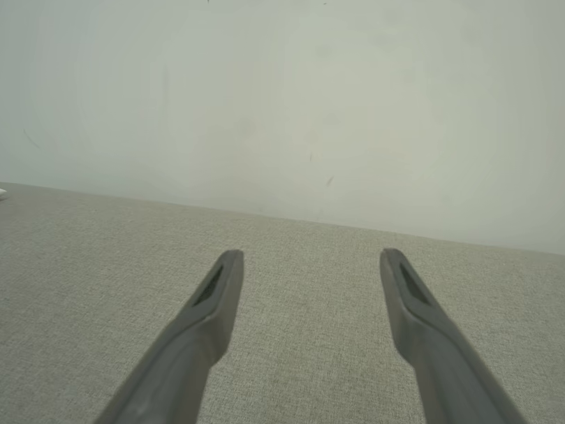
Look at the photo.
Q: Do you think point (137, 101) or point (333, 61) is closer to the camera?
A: Point (333, 61).
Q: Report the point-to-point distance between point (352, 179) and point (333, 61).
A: 6.5 inches.
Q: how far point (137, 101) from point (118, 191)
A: 7.0 inches.
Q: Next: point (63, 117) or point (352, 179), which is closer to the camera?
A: Point (352, 179).
